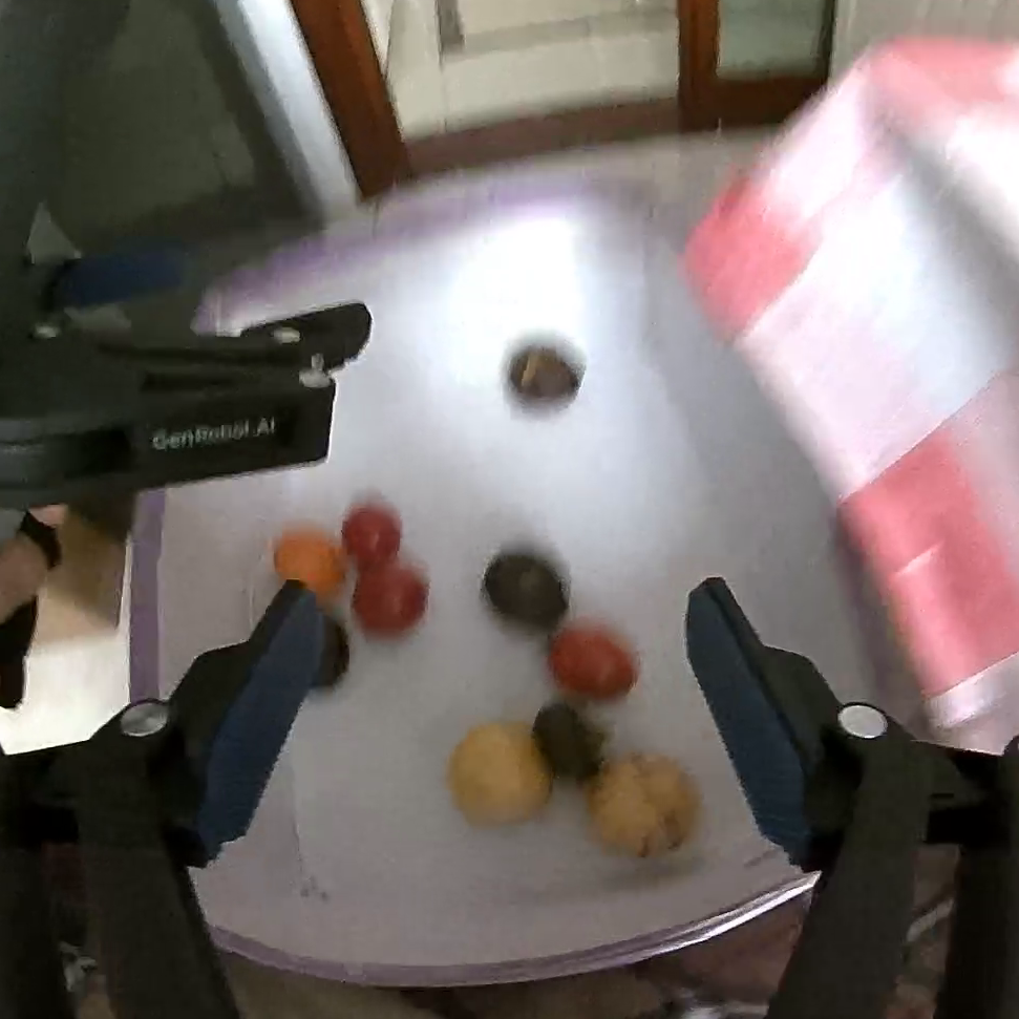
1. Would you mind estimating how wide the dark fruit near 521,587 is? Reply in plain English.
The dark fruit near 521,587 has a width of 0.043 m.
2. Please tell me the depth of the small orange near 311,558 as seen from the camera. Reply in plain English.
Measured from the camera, the small orange near 311,558 is 0.327 m away.
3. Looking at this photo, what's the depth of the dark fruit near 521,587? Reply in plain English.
The z-distance from the camera to the dark fruit near 521,587 is 0.307 m.
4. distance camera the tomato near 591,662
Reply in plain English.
In this image, the depth of the tomato near 591,662 is roughly 0.279 m.
